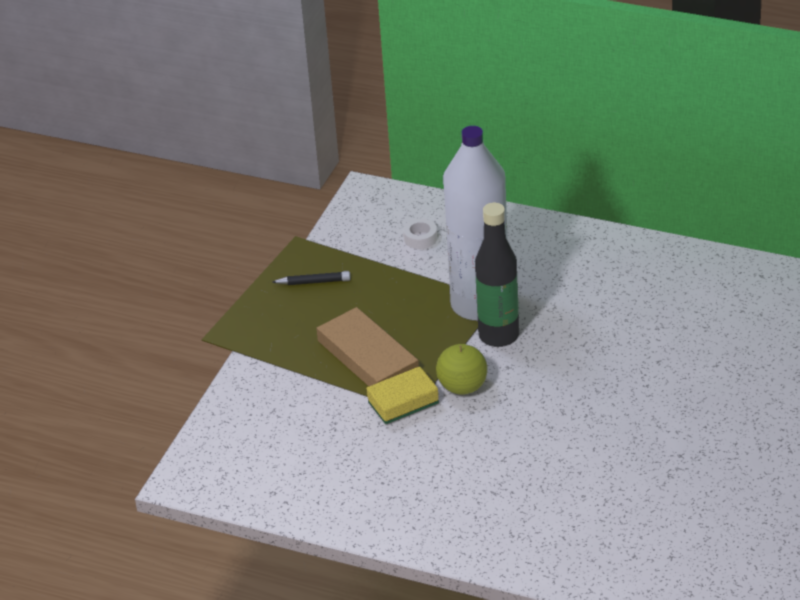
the box at (365, 347) camera depth:
3.4m
range to the marker at (314, 278):
3.5m
Euclidean distance the box at (365, 347) to the marker at (314, 278):
0.2m
true distance the spot at pixel (437, 181) to the sponge at (402, 395):
0.7m
more distant of the spot at pixel (437, 181) / the sponge at (402, 395):
The spot at pixel (437, 181)
the spot at pixel (477, 377) camera distance:
3.3m
